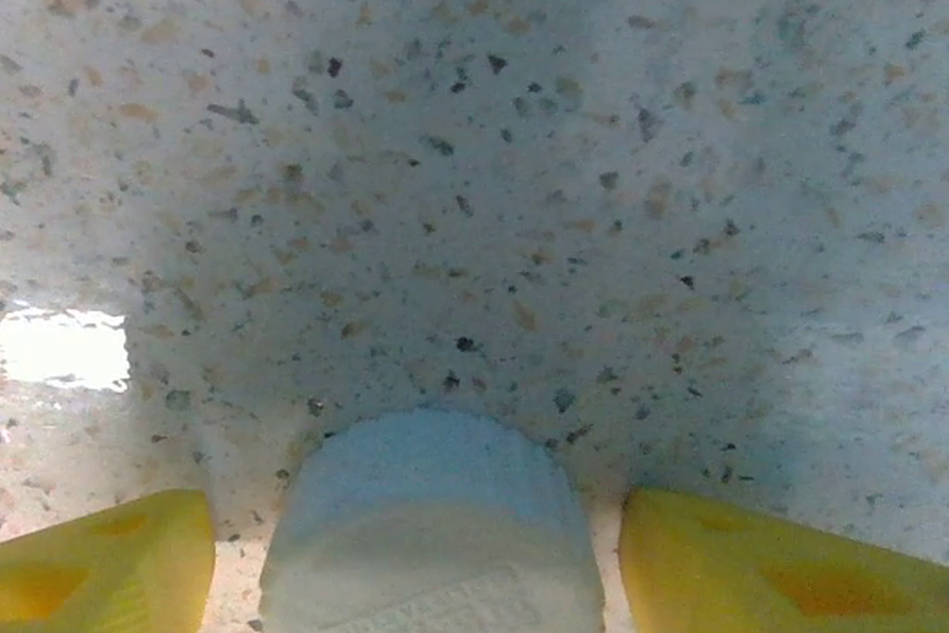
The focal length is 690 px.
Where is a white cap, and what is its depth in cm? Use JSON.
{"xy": [430, 543], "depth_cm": 7.4}
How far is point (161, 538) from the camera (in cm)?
7.6
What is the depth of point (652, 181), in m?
0.076
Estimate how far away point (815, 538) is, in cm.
7.4
